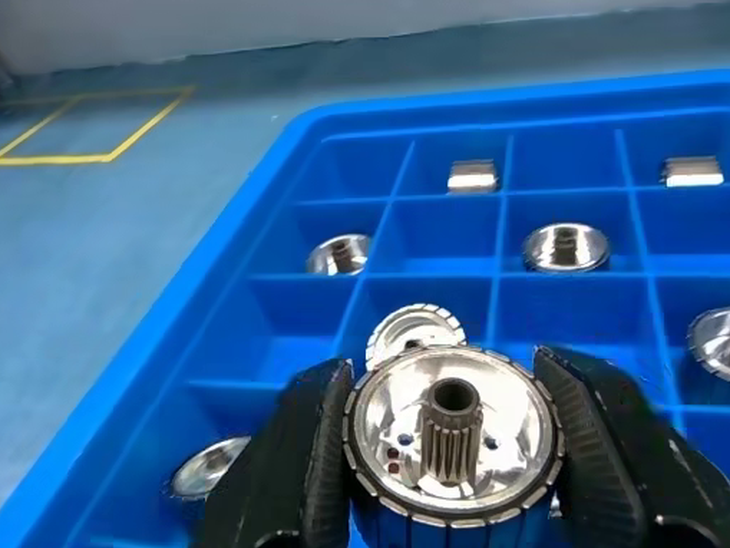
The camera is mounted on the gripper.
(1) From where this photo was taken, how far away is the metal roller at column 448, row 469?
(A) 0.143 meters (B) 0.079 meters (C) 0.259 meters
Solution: B
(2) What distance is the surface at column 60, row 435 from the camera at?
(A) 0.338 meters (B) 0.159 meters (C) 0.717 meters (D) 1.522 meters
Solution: B
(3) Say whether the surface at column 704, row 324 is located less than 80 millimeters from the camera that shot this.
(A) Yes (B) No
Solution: B
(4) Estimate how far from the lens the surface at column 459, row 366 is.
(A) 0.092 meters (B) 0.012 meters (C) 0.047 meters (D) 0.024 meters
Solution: A
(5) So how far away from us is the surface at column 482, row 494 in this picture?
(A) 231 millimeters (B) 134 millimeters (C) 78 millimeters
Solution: C
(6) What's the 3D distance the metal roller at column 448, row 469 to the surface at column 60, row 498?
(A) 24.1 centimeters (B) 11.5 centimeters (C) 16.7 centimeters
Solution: B
